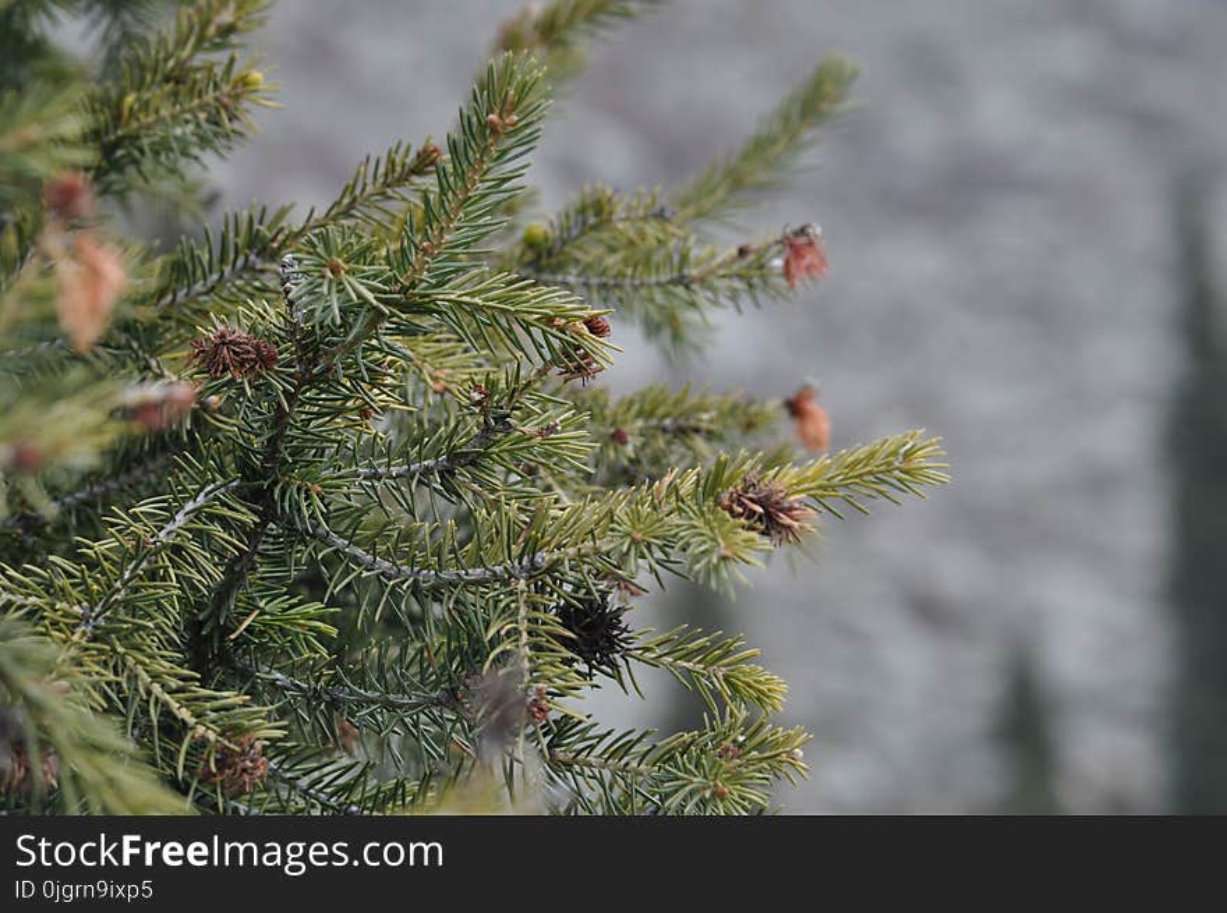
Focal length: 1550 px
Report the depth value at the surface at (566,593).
46.1 cm.
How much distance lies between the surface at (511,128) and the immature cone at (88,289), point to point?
12.9 cm.
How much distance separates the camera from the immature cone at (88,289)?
39.8 cm.
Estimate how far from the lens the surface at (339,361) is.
45.4 cm.
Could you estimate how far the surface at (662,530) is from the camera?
45.4 cm.
